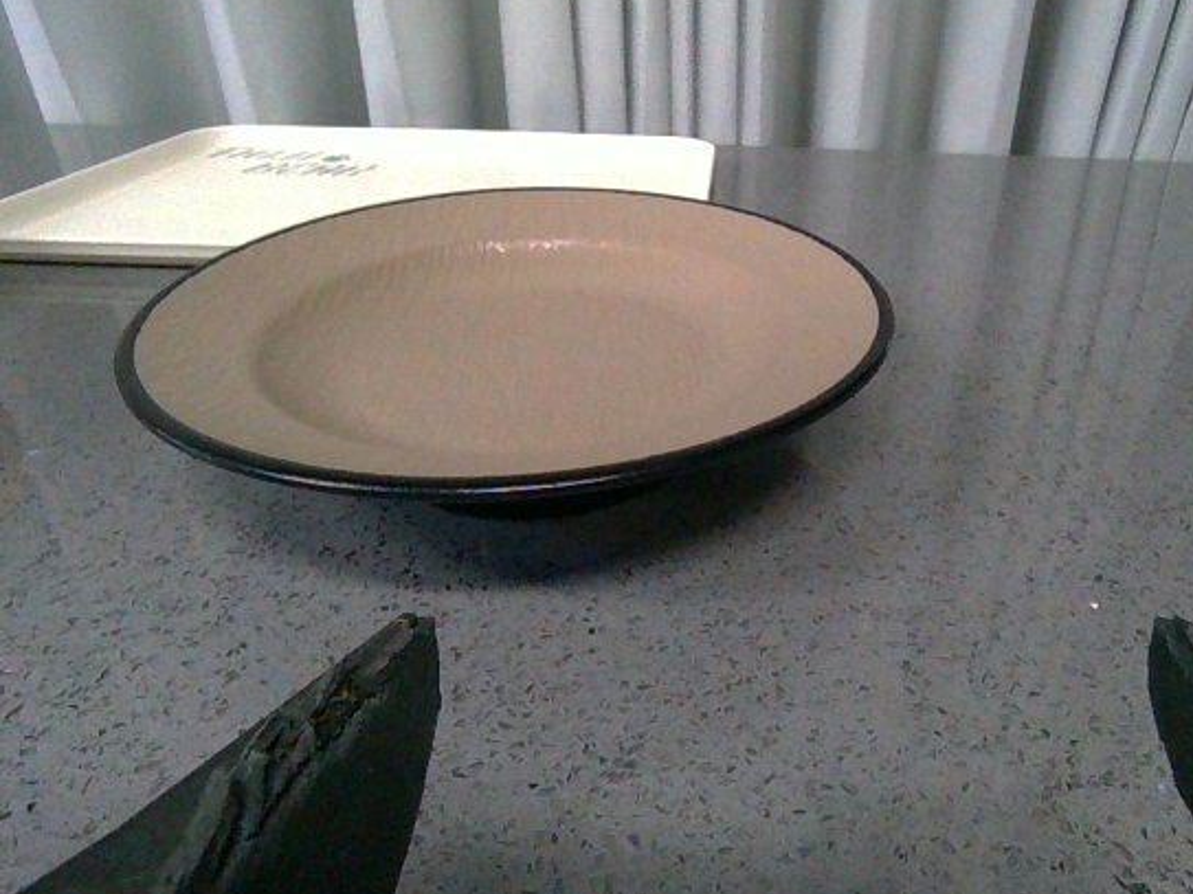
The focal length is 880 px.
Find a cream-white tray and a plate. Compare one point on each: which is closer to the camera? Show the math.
Cream-white tray: pixel (203, 192), depth: about 54.4 cm
Plate: pixel (486, 348), depth: about 30.0 cm
Comparison: 30.0 < 54.4
Closer to the camera: plate
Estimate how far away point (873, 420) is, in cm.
30.2
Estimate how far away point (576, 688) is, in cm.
19.3
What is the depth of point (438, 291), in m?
0.320
